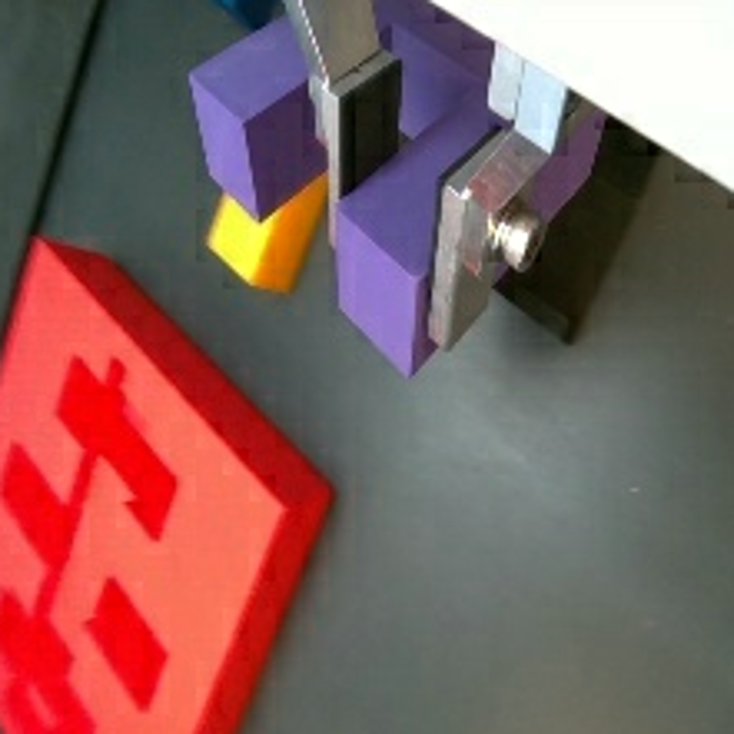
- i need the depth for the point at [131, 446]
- ~14 inches
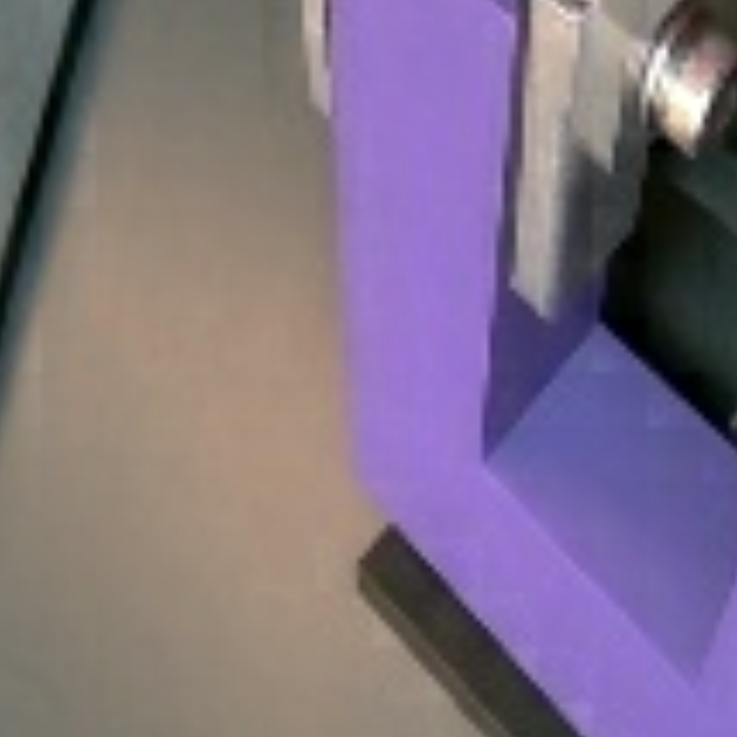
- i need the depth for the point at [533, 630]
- ~7 inches
